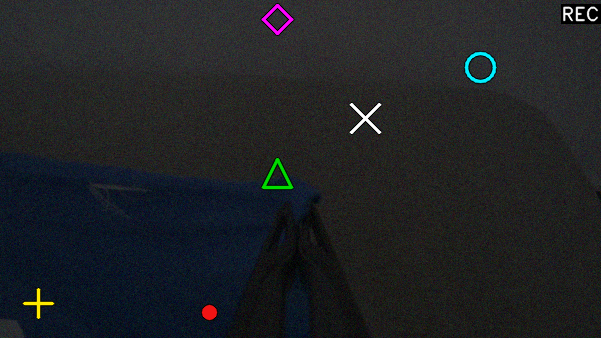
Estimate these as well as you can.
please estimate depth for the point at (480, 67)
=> 40.5 cm.
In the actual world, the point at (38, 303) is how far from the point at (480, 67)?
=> 55.8 cm.
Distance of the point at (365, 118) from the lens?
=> 28.8 cm.
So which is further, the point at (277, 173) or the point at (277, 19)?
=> The point at (277, 19).
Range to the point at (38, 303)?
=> 16.3 cm.
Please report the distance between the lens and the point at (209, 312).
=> 15.8 cm.
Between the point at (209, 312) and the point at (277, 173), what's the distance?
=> 11.9 cm.
